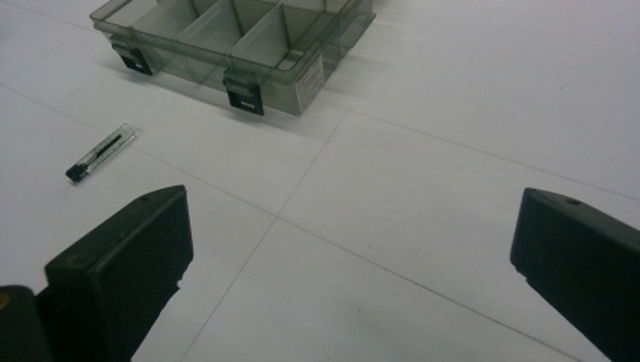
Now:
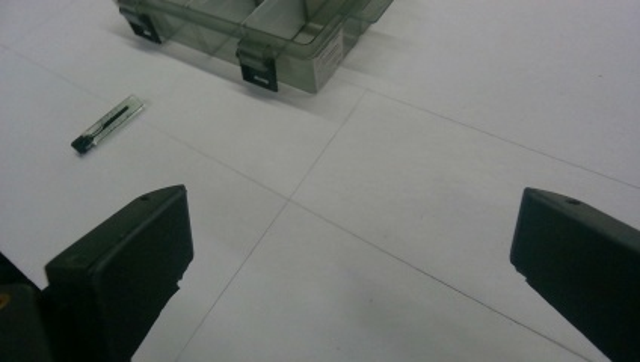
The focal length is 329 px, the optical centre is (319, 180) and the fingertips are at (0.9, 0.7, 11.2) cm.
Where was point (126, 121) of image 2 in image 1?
[119, 149]
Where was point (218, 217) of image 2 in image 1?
[209, 237]
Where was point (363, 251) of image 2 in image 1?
[349, 262]
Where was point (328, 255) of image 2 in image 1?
[316, 268]
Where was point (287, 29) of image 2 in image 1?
[271, 57]
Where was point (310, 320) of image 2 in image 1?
[300, 331]
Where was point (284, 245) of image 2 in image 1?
[273, 260]
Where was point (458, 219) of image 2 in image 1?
[438, 227]
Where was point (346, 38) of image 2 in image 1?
[326, 63]
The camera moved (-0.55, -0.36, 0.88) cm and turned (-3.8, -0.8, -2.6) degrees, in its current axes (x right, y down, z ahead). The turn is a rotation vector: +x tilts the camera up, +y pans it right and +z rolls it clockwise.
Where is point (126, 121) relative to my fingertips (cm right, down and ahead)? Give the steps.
In image 1: (119, 149)
Lens distortion: small
With the camera's turn undone = (119, 149) rotated by (3.8, 0.8, 2.6) degrees = (126, 118)
Parallax in y = 118 - 121 = -3 px, too small to triangulate
Depth ≈ 22.8 cm
Right of the camera ≈ -13.5 cm
Down from the camera ≈ -4.2 cm
From the fingertips = (right, down, depth) - fingertips = (-13.5, -4.2, 22.8) - (0.9, 0.7, 11.2) = (-14.4, -4.9, 11.6) cm
Between the fingers? no
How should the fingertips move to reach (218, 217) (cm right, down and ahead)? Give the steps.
In image 1: (209, 237)
Lens distortion: small
With the camera's turn undone = (209, 237) rotated by (3.8, 0.8, 2.6) degrees = (213, 210)
Parallax in y = 210 - 217 = -7 px, too small to triangulate
Depth ≈ 18.4 cm
Right of the camera = (x - centre x) × depth / focal length = (218 - 319) × 18.4 / 329 = -5.6 cm
Down from the camera = (y - centre y) × depth / focal length = (217 - 180) × 18.4 / 329 = 2.1 cm
From the fingertips = (right, down, depth) - fingertips = (-5.6, 2.1, 18.4) - (0.9, 0.7, 11.2) = (-6.5, 1.4, 7.2) cm
Between the fingers? no
